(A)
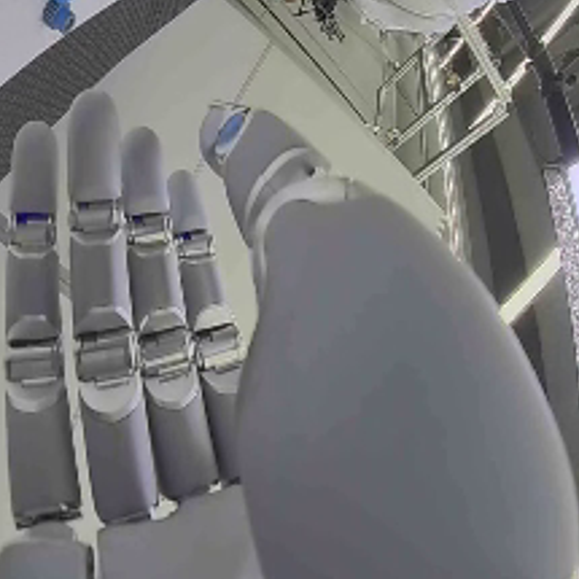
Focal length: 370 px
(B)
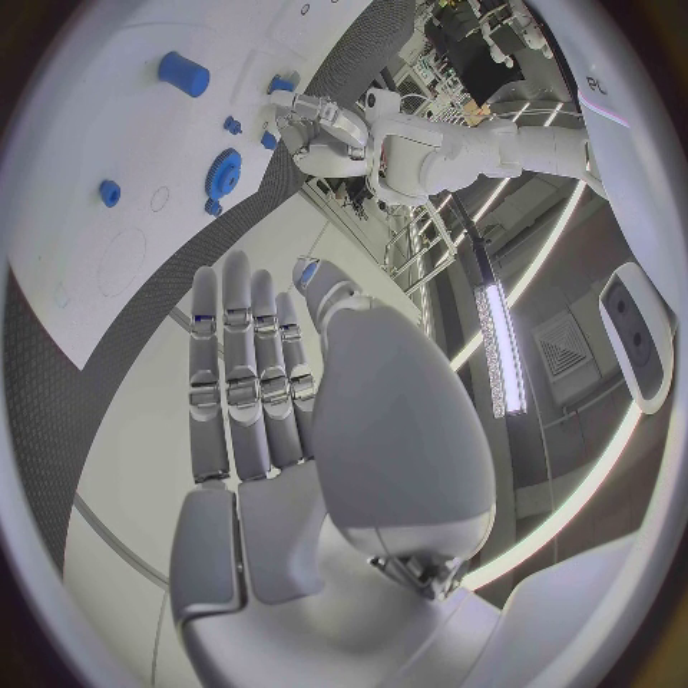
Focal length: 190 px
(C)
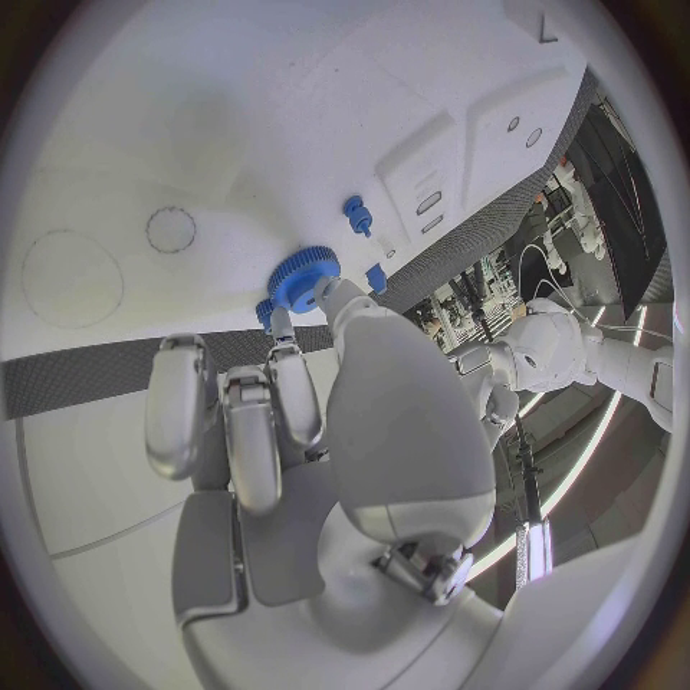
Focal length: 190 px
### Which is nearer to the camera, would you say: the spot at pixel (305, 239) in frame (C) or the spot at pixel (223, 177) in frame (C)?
Measured from the camera, the closer of the spot at pixel (305, 239) in frame (C) and the spot at pixel (223, 177) in frame (C) is the spot at pixel (223, 177) in frame (C).

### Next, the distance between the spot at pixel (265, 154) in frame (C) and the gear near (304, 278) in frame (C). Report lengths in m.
Going straight from the spot at pixel (265, 154) in frame (C) to the gear near (304, 278) in frame (C) covers 0.08m.

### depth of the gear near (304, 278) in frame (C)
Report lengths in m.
The estimated depth of the gear near (304, 278) in frame (C) from the camera is 0.14m.

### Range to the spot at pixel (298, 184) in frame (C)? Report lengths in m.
The distance from the camera to the spot at pixel (298, 184) in frame (C) is 0.08m.

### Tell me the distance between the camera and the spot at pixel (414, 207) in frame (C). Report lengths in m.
The distance from the camera to the spot at pixel (414, 207) in frame (C) is 0.13m.

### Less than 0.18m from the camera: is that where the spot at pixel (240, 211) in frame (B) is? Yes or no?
No.

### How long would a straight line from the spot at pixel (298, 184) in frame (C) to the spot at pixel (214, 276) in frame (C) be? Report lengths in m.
The segment joining the spot at pixel (298, 184) in frame (C) and the spot at pixel (214, 276) in frame (C) has a length of 0.07m.

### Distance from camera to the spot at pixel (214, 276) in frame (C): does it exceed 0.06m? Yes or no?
Yes.

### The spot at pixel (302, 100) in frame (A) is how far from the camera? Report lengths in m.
The spot at pixel (302, 100) in frame (A) lies at roughly 1.43m from the camera.

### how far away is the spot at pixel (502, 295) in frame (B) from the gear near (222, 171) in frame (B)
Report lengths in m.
distance from the gear near (222, 171) in frame (B) to the spot at pixel (502, 295) in frame (B) is roughly 0.80m

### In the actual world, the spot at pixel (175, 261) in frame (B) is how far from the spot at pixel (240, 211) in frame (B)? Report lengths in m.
From the spot at pixel (175, 261) in frame (B) to the spot at pixel (240, 211) in frame (B) it is 0.19m.

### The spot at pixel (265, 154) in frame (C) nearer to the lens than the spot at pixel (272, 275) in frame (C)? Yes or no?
Yes.

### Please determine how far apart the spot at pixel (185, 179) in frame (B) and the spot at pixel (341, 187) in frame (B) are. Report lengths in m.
The spot at pixel (185, 179) in frame (B) and the spot at pixel (341, 187) in frame (B) are 2.19m apart.

